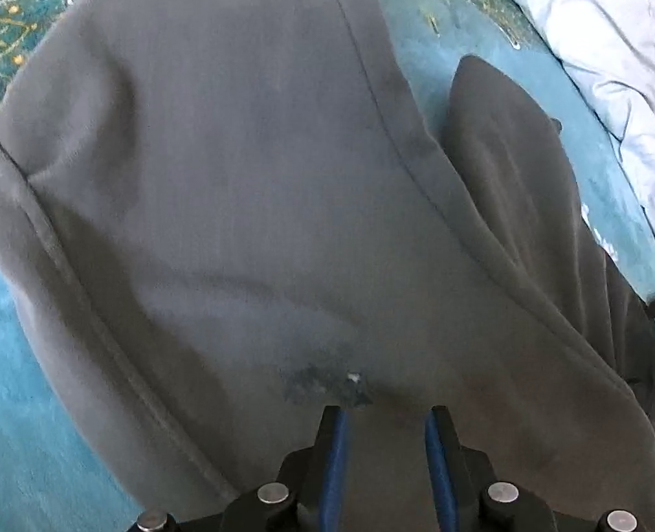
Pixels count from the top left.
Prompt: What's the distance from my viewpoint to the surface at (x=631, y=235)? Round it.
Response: The distance from the camera to the surface at (x=631, y=235) is 45 cm.

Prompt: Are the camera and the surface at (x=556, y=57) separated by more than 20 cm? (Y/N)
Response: Y

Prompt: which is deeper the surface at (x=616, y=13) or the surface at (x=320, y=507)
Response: For the surface at (x=616, y=13) versus the surface at (x=320, y=507), the deeper object is the surface at (x=616, y=13).

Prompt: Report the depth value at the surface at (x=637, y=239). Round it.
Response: Judging by eye, the surface at (x=637, y=239) is 46 cm from the camera.

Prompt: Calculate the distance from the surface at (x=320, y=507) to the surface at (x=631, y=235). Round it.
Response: The direct distance between the surface at (x=320, y=507) and the surface at (x=631, y=235) works out to 59 cm.

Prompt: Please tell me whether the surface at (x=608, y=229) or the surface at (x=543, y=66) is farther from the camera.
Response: Of the two, the surface at (x=608, y=229) and the surface at (x=543, y=66), the farther is the surface at (x=543, y=66).

